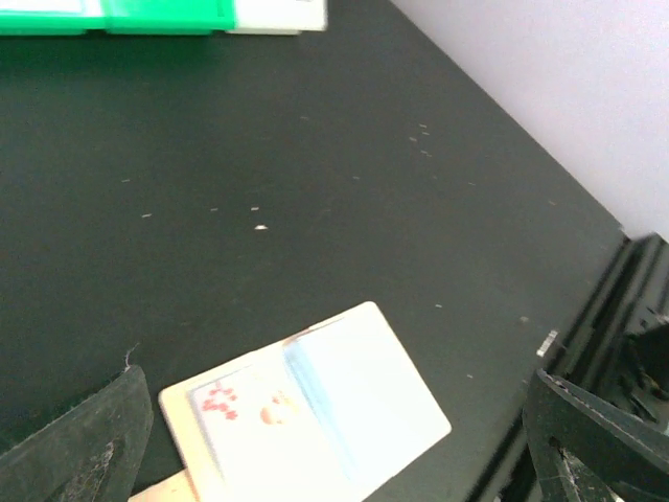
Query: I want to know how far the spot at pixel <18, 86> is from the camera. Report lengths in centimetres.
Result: 29.1 centimetres
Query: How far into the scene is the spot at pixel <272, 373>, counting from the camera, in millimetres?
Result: 248 millimetres
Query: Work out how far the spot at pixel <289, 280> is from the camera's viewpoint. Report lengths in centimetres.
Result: 29.6 centimetres
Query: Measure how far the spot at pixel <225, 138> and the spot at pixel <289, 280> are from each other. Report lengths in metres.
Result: 0.142 metres
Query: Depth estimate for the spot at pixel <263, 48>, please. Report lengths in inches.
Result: 17.7 inches
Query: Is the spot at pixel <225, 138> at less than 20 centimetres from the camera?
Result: nope
